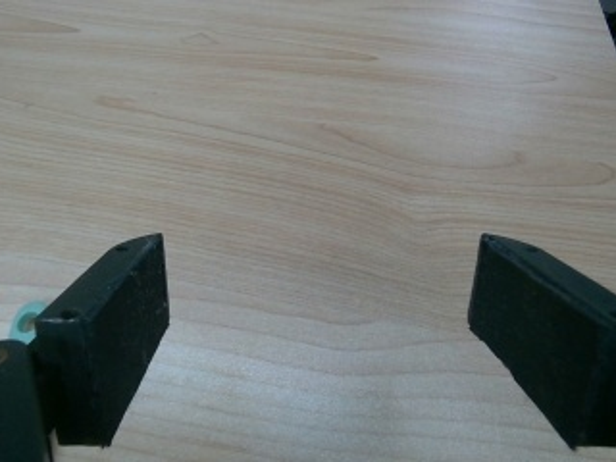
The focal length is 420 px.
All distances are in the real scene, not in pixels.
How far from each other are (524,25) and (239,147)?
0.638 ft

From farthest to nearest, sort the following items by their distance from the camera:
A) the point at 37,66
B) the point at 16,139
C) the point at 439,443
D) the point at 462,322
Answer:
1. the point at 37,66
2. the point at 16,139
3. the point at 462,322
4. the point at 439,443

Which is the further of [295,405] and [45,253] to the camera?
[45,253]

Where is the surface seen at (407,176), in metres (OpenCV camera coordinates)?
(0.046, -0.025, 0.196)

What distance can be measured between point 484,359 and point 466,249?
0.045m

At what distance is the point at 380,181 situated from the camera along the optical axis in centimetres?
19.4

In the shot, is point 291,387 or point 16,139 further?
point 16,139

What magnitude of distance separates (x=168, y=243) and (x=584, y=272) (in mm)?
171

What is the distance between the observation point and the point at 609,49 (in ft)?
0.832

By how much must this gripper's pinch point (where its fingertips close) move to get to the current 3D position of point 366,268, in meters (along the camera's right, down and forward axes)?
(0.021, 0.009, 0.058)

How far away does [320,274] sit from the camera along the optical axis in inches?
6.63

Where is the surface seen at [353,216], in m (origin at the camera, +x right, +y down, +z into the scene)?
(0.019, -0.006, 0.183)

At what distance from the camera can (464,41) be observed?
0.818ft

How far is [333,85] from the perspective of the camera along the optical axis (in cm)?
22.5

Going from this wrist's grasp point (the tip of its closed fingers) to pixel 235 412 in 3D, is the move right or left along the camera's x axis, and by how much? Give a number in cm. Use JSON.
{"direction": "left", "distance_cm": 2.7}

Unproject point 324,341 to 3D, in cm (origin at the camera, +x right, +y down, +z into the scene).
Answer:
(0.6, 4.1, 15.5)

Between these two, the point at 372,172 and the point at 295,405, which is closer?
the point at 295,405

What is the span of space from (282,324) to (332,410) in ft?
0.114

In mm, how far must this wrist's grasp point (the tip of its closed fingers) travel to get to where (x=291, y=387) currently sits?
59

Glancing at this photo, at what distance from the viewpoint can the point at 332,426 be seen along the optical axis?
0.460 ft

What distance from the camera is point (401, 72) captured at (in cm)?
23.3

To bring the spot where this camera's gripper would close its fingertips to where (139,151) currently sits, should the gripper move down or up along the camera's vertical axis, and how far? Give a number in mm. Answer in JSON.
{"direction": "up", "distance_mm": 45}

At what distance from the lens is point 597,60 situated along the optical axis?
248mm

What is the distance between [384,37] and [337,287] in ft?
0.531

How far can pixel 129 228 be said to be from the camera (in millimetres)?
173

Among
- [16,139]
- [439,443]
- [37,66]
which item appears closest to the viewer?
[439,443]
